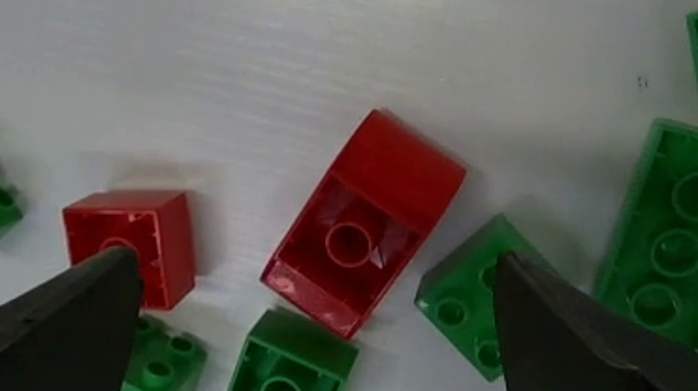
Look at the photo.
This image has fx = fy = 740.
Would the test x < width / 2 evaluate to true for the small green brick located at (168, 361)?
yes
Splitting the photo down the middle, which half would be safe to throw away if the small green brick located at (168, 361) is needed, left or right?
right
